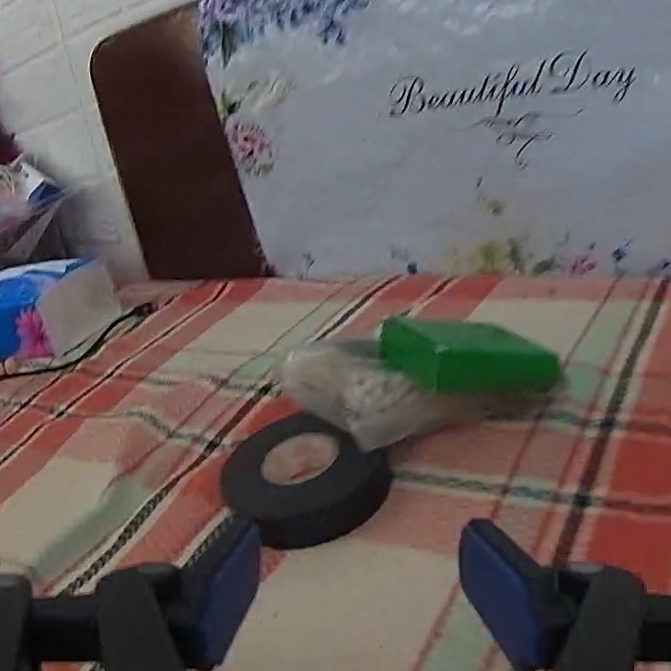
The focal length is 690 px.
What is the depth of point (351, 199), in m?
0.516
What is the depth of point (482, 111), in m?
0.429
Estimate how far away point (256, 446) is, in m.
0.320
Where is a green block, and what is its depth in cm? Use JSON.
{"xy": [445, 355], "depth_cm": 27.4}
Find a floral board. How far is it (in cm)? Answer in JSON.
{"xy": [614, 81], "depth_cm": 37.7}
